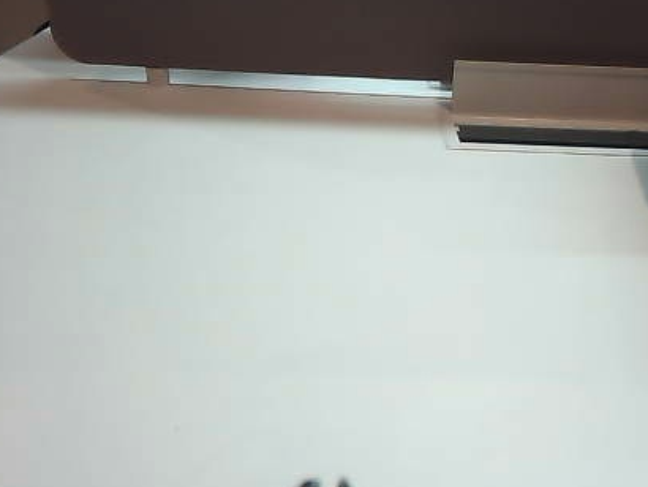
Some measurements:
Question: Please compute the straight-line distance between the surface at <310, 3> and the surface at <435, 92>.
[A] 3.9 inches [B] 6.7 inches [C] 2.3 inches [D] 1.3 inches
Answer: [B]

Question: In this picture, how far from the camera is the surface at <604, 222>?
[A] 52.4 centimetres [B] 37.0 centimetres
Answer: [A]

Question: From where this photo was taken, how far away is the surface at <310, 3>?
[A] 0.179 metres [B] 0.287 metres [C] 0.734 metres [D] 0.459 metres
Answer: [C]

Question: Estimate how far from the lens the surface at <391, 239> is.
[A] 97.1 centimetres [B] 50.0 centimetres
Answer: [B]

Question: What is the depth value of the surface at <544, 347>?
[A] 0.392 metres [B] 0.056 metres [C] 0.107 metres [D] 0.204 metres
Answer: [A]

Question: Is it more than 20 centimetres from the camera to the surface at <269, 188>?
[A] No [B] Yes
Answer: [B]

